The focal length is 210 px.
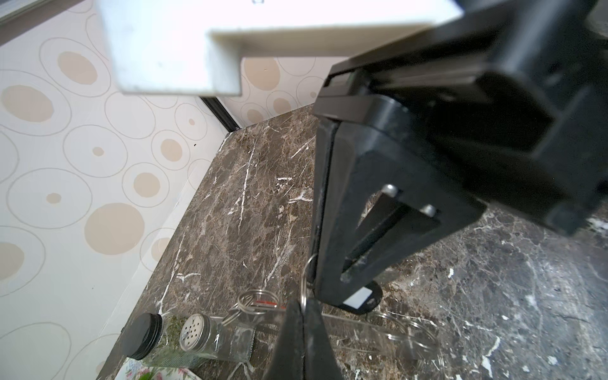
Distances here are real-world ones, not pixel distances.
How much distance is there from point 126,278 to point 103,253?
0.071 meters

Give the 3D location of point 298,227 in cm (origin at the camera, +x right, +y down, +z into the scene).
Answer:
(-0.5, 5.8, 35.3)

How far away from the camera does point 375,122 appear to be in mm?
64

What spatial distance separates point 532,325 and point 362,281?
0.642 ft

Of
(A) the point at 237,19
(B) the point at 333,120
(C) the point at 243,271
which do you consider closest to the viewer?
(A) the point at 237,19

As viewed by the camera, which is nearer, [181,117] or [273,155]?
[273,155]

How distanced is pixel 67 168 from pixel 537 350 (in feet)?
2.312

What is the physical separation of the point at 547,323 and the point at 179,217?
0.679 metres

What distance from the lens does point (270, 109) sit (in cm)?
69.0

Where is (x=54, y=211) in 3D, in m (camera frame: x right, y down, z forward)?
(-0.454, 0.036, 0.390)

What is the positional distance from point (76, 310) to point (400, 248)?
1.935 feet

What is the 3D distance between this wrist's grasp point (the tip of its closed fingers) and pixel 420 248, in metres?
0.061

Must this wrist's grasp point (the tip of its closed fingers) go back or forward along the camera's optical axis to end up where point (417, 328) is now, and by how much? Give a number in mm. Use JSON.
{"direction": "forward", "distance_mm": 120}

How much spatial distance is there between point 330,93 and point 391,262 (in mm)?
80

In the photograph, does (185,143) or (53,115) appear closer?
(53,115)

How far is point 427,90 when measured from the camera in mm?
59

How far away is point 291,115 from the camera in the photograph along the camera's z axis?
1.889 feet

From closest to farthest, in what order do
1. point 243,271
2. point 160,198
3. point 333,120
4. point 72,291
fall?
point 333,120 → point 243,271 → point 72,291 → point 160,198

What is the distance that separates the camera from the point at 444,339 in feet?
0.657

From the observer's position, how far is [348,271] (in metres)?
0.105

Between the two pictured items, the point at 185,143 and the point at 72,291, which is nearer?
the point at 72,291

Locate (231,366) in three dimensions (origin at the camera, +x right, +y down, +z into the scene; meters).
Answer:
(-0.092, 0.216, 0.279)

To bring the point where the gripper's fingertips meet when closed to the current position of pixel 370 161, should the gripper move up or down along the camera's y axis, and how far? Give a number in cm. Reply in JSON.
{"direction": "up", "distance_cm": 5.9}

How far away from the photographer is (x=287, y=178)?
1.429ft

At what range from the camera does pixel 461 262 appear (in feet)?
0.742

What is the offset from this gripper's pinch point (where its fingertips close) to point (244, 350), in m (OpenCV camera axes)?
(-0.070, 0.137, 0.172)

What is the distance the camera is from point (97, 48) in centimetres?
46.4
